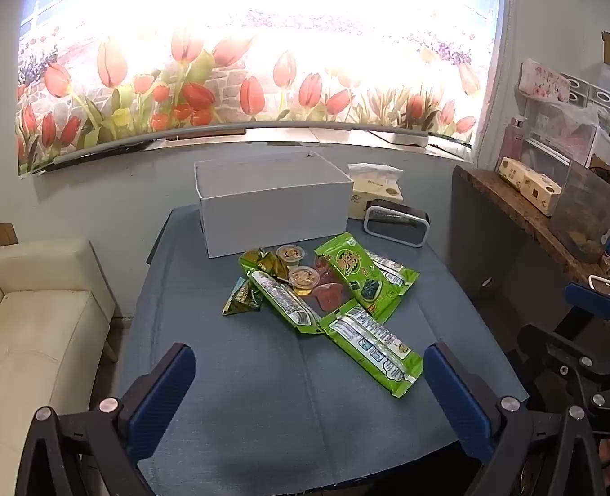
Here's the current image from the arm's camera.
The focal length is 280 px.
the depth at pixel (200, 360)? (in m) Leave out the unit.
0.320
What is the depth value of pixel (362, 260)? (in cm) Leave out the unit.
43.7
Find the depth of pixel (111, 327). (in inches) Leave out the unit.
37.5
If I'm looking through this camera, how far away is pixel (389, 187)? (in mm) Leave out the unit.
612
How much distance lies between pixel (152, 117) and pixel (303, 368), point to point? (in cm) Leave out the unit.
64.1
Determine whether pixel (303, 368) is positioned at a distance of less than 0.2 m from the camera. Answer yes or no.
no
